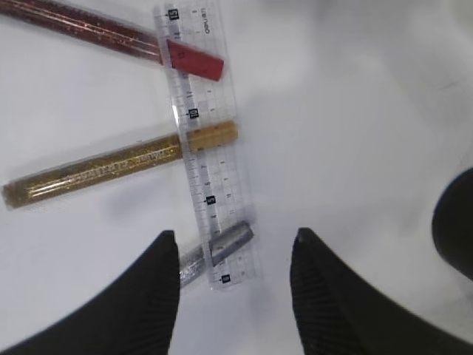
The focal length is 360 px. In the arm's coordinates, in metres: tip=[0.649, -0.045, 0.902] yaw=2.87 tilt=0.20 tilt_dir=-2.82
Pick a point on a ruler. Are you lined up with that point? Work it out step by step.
Ruler: at (202, 103)
Where the gripper would land: (203, 153)
Error right in the image ~ 0.001 m
Error up in the image ~ 0.029 m
Image right, in the arm's axes = (cos(yaw), sin(yaw)) = (cos(2.87), sin(2.87)) = (-0.963, 0.268)
Image up, in the arm's axes = (-sin(yaw), cos(yaw)) = (-0.268, -0.963)
Move = error right * image right + error up * image up = 0.001 * (-0.963, 0.268) + 0.029 * (-0.268, -0.963) = (-0.009, -0.028) m
New position = tip + move = (0.649, -0.045) + (-0.009, -0.028) = (0.640, -0.073) m
Distance to move = sqrt((-0.009)**2 + (-0.028)**2) = 0.029 m
Lined up (within 0.02 m)? 0.029 >= 0.02, so no
